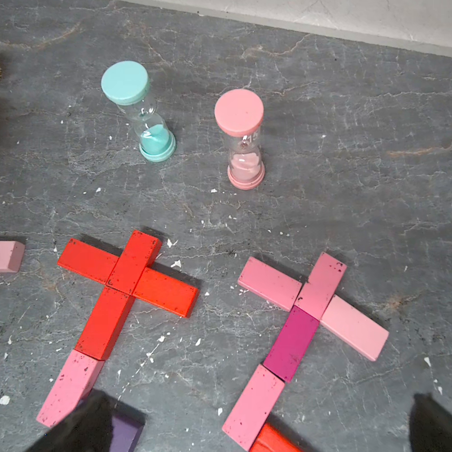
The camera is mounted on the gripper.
### To grab the purple block at (285, 357), do I steer left or right?
Options: right | left
right

### Need to know: does aligning with the red block at (102, 329) require a leftward move of the jaws?
Options: No | Yes
Yes

### How far should you strafe to line up with the light pink block at (350, 325)?
Options: right: 8.0 cm | left: 8.0 cm
right: 8.0 cm

### How far in the gripper's pointing direction does the purple block at (285, 357) lie beyond the fingertips?
Options: 5.2 cm | 8.5 cm | 14.1 cm | 3.1 cm
14.1 cm

